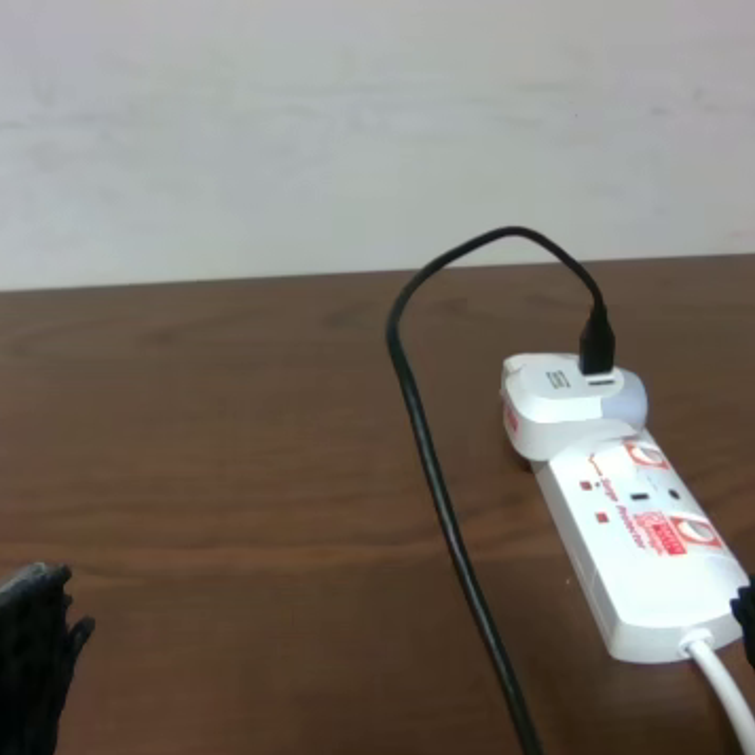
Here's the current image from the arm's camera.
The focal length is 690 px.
For the white adapter located at x=557, y=392, what's the left/right correction for the gripper? Use inches. -> right: 3.2 inches
Depth reading at the white adapter located at x=557, y=392? Use inches. -> 13.5 inches
